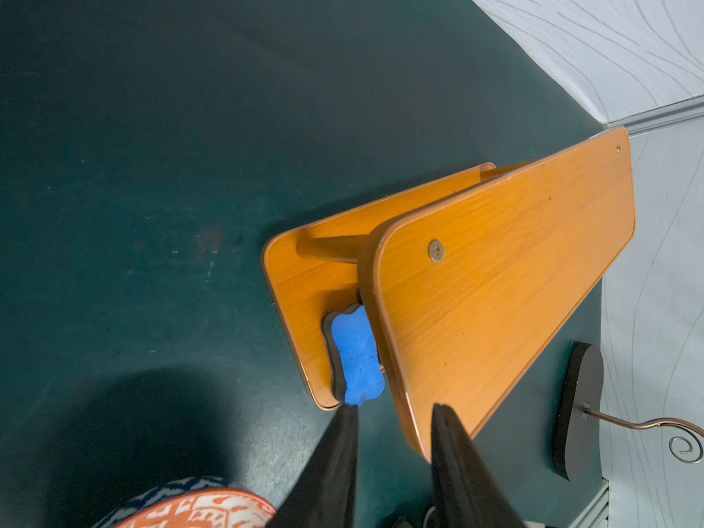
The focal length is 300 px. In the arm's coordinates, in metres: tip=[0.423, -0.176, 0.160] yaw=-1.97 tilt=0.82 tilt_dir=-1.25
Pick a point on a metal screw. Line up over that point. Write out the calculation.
Metal screw: at (434, 250)
Going straight down, the gripper lands at: (396, 423)
Error right in the image ~ 0.013 m
Error up in the image ~ 0.053 m
Image right, in the arm's axes = (cos(yaw), sin(yaw)) = (cos(-1.97), sin(-1.97)) = (-0.389, -0.921)
Image up, in the arm's axes = (-sin(yaw), cos(yaw)) = (0.921, -0.389)
Move = error right * image right + error up * image up = 0.013 * (-0.389, -0.921) + 0.053 * (0.921, -0.389) = (0.044, -0.033) m
New position = tip + move = (0.423, -0.176) + (0.044, -0.033) = (0.467, -0.209) m
Length of the move = sqrt(0.044**2 + (-0.033)**2) = 0.055 m
Lined up already (within 0.02 m)? 0.055 >= 0.02, so no
